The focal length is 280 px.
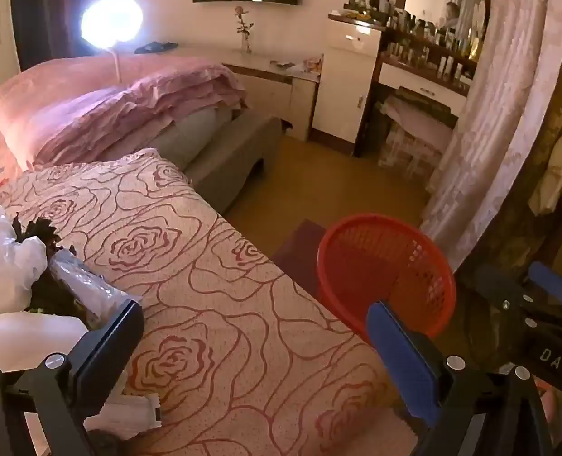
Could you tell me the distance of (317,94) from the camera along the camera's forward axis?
1.442m

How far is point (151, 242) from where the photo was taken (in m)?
0.269

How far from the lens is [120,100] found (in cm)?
62.5

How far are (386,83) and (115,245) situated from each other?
1.408 meters

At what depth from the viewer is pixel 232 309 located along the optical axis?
232 millimetres

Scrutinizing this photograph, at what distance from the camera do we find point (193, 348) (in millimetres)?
201

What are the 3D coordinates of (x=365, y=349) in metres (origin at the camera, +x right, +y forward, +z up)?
(0.075, 0.219, -0.105)

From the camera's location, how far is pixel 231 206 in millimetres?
1167

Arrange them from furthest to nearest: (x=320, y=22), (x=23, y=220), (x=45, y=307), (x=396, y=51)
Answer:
(x=320, y=22) → (x=396, y=51) → (x=23, y=220) → (x=45, y=307)

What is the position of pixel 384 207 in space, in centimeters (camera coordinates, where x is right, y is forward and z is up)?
(50.4, 129.6, 9.9)

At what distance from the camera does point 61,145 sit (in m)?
0.502

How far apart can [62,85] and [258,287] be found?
108.0cm

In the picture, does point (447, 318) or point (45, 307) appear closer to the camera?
point (45, 307)

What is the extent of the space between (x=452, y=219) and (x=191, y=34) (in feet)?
7.815

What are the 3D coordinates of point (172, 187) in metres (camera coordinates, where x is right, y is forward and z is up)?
(-0.137, 0.333, 0.052)

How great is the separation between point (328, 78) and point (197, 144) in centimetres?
86.1

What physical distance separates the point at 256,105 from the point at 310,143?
0.417m

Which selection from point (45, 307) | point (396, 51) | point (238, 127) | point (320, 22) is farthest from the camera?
point (320, 22)

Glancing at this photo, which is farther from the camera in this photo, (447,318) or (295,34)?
(295,34)

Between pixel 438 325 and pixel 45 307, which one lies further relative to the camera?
pixel 438 325

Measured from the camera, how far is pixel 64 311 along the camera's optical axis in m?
0.162

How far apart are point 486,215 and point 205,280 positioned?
752 millimetres

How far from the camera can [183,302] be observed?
0.752 feet
